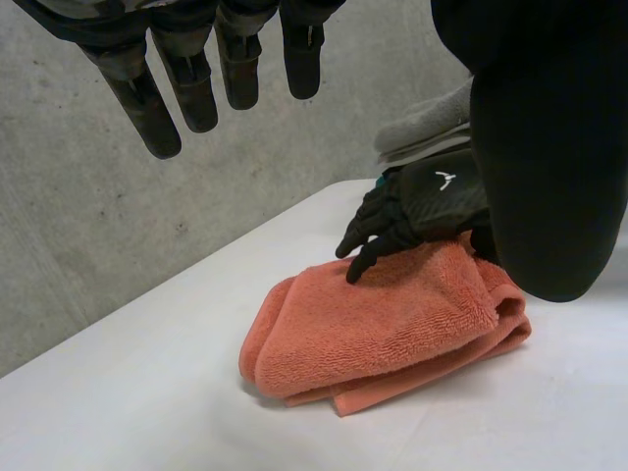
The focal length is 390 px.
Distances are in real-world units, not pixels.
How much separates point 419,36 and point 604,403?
4.313 feet

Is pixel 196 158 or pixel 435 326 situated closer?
pixel 435 326

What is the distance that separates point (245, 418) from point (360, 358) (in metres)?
0.116

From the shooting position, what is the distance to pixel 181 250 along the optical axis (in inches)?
28.20

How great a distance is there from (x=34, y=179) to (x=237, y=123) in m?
0.376

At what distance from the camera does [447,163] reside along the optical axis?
1.071 feet

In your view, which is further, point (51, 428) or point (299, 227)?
point (299, 227)

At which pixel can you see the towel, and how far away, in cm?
[392, 324], 28.8 cm

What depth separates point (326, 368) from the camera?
0.288 m

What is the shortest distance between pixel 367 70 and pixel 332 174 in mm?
339

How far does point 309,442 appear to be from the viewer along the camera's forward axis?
28.0 centimetres

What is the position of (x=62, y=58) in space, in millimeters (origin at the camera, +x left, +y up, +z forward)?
(374, 268, 566)

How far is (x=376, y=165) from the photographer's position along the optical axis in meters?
1.151

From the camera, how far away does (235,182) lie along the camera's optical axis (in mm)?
796

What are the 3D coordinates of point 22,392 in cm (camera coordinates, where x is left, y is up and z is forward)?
(36.1, -19.0, 47.1)

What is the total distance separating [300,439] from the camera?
285mm

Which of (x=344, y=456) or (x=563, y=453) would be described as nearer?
(x=563, y=453)

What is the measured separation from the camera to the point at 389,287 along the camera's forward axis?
12.81 inches
